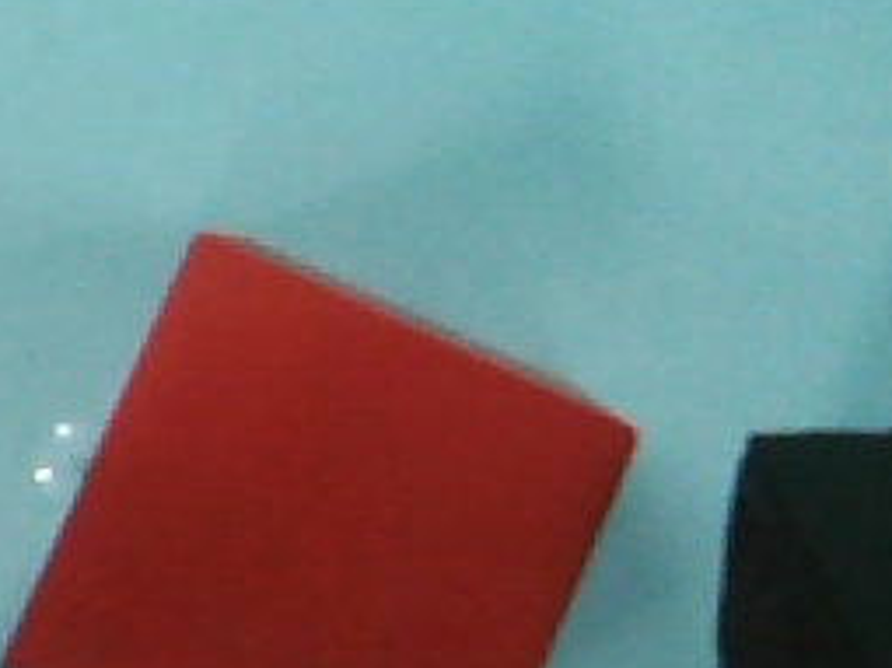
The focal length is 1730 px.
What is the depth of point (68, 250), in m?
0.167
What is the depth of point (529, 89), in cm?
16.6
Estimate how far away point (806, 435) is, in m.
0.110
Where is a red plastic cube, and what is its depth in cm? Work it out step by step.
Position in the image: (327, 540)
Opposite edges: (99, 452), (544, 657)
Size in pixels = √((544 - 99)² + (657 - 452)²) = 490 px
True size ≈ 3.5 cm
Distance = focal length × true size / size in pixels = 1730 × 3.5 / 490 = 12.4 cm
